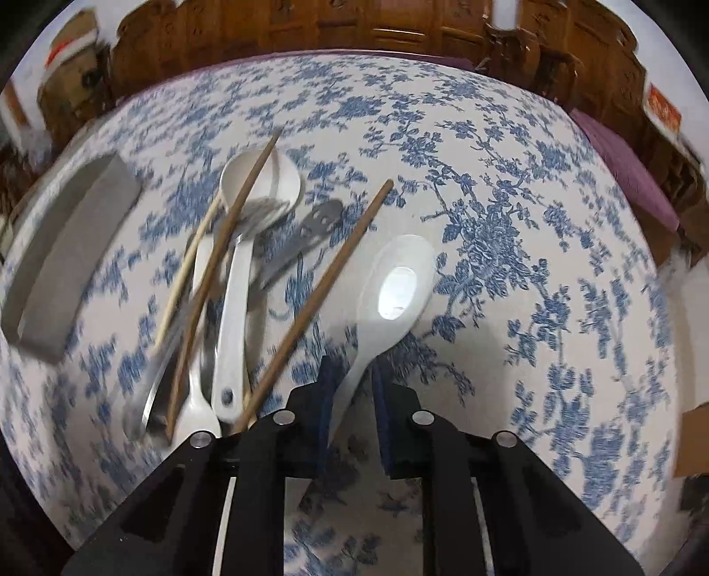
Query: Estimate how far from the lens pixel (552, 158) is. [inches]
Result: 8.6 in
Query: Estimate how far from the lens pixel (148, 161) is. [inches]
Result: 9.0 in
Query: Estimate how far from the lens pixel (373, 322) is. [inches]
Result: 5.4 in
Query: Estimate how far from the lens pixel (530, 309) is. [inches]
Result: 5.6 in
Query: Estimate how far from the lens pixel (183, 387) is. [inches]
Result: 4.3 in
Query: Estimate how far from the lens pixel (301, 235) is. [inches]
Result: 6.4 in
